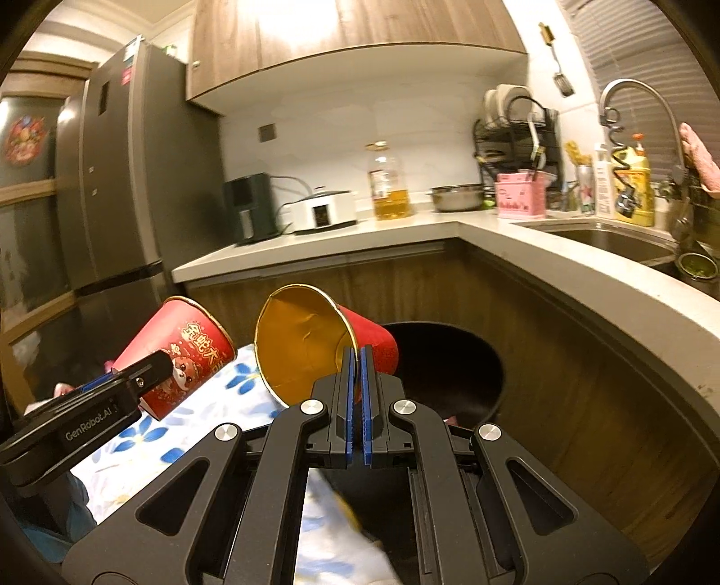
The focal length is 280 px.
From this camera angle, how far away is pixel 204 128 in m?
1.033

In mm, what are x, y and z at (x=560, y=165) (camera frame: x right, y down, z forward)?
(836, -497, 812)

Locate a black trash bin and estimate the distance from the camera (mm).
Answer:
(464, 365), 336 mm

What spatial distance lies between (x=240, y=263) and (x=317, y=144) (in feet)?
2.506

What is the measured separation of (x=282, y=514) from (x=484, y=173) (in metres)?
1.481

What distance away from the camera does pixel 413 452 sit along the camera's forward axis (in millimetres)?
65

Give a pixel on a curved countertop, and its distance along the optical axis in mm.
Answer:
(563, 270), 280 mm

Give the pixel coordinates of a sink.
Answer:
(608, 241)

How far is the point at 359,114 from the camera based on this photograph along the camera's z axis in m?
1.167

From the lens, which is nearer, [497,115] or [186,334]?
[186,334]

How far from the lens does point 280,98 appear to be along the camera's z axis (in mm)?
1144

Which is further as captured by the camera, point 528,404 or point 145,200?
point 145,200

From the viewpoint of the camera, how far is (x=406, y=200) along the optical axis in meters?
1.088

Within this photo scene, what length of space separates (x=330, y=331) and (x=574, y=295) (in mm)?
298

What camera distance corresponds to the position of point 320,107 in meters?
1.162

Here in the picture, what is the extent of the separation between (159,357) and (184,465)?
116 millimetres

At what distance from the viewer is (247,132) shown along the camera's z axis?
120.4cm

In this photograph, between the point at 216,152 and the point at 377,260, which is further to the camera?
the point at 216,152

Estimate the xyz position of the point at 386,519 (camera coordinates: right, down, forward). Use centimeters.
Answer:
(3.4, 26.0, 22.2)

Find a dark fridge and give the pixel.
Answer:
(113,189)

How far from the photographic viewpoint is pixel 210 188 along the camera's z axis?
3.705 ft
